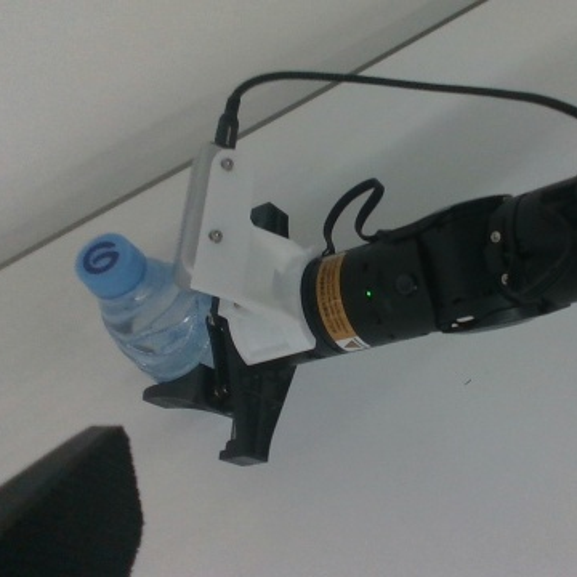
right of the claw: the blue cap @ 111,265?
No.
